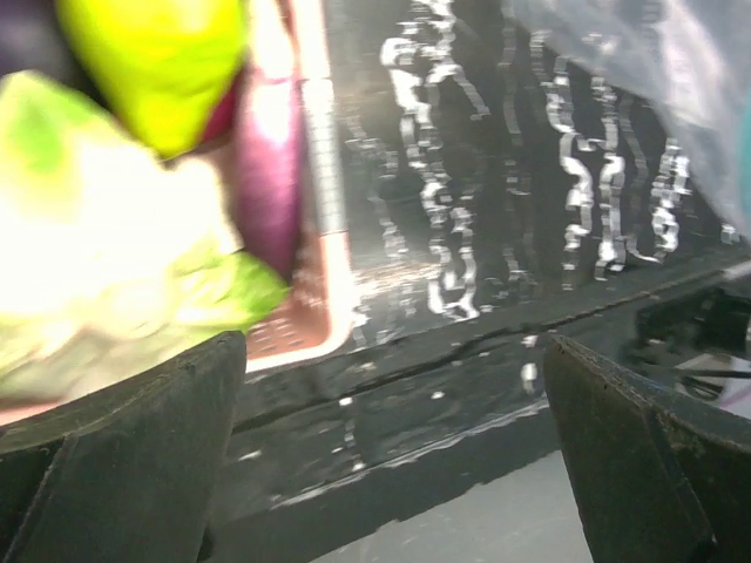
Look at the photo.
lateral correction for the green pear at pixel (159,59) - left: 9.7 cm
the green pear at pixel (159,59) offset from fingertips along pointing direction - 12.1 cm
